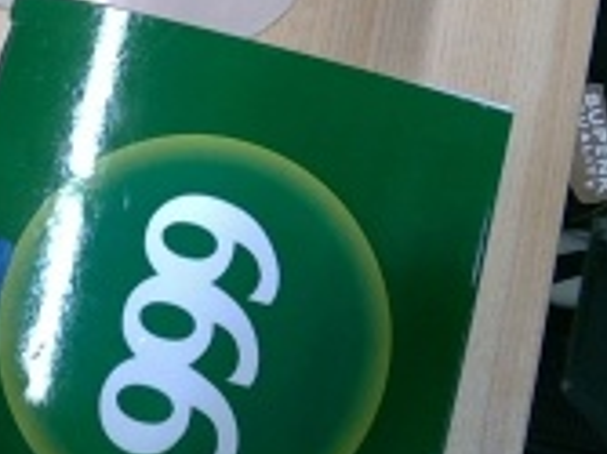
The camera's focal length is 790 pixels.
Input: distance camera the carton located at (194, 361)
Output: 10.7 centimeters
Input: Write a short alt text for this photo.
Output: A glossy green package with white numerals lies on a light wood surface.
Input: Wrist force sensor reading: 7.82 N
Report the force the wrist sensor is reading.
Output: 7.82 N
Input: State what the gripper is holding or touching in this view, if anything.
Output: Nothing that can be seen
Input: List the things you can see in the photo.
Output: A green package with a round emblem, a light wood surface, part of a pale rounded item at the top, and dark items with some lettering at the right edge.
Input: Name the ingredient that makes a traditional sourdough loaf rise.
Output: Sourdough starter
